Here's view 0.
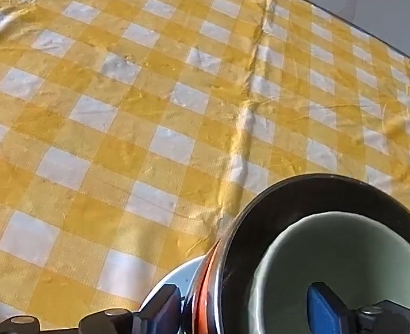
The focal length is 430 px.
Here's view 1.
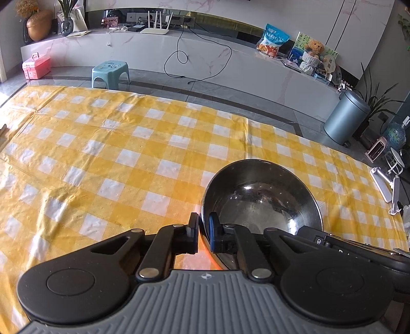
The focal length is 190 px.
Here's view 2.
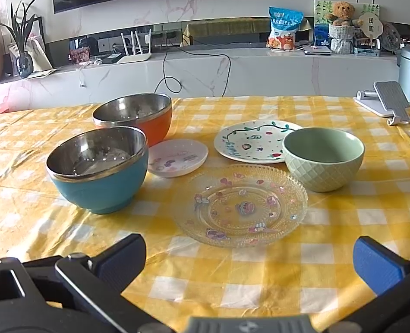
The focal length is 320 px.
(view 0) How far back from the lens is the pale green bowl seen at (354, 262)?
15.6 centimeters
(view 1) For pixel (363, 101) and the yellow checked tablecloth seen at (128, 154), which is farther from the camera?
pixel (363, 101)
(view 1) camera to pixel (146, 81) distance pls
109.6 centimeters
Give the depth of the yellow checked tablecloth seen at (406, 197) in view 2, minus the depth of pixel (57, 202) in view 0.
7.1 centimeters
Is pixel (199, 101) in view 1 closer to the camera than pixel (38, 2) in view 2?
yep
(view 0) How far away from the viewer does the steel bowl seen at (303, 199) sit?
15.2 centimeters
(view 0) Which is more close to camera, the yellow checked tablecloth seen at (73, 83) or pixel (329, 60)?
the yellow checked tablecloth seen at (73, 83)
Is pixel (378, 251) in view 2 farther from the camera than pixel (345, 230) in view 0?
nope
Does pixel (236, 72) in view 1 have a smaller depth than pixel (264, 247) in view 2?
nope
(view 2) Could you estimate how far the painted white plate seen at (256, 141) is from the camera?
46.0 centimeters
